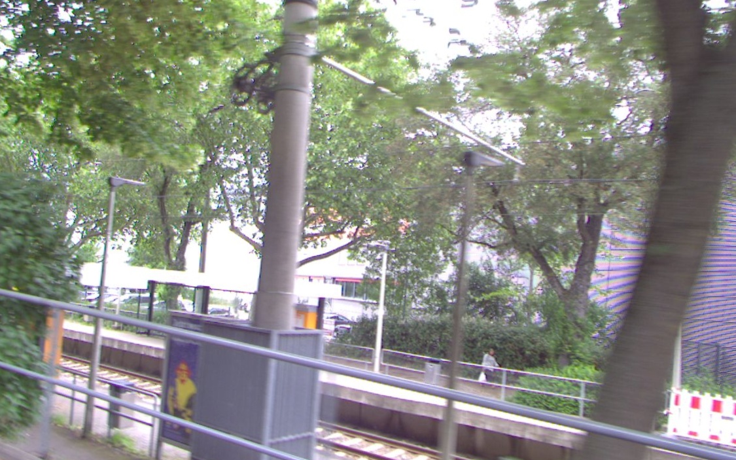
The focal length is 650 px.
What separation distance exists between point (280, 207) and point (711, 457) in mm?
10037

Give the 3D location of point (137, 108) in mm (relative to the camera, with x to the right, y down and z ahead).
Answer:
(-2985, -1508, 8340)

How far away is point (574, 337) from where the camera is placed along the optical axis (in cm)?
2385

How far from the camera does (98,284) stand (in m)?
12.0

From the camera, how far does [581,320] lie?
23.8 meters

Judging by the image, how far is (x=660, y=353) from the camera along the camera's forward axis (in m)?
2.98

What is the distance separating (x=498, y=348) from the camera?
29.1 meters

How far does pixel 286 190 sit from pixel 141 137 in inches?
70.9

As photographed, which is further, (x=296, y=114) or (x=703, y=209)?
(x=296, y=114)

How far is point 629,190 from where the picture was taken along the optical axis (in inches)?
830

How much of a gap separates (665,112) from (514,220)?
21344mm

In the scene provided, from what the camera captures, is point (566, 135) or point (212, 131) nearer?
point (566, 135)

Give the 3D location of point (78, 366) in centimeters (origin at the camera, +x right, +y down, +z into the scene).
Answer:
(-1101, 497, 2376)

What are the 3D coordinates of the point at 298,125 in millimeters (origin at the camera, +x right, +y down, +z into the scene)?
(-858, -1225, 7993)

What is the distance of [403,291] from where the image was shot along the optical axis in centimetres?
3878

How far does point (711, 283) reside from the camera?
2985 millimetres

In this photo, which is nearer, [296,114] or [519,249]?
[296,114]

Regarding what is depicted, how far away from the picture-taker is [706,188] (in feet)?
9.84

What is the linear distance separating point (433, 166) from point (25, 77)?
15.1 m

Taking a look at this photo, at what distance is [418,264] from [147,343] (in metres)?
17.1

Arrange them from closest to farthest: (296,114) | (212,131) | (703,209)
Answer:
1. (703,209)
2. (296,114)
3. (212,131)

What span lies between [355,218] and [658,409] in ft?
96.6

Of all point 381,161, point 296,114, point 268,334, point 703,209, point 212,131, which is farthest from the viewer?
point 212,131
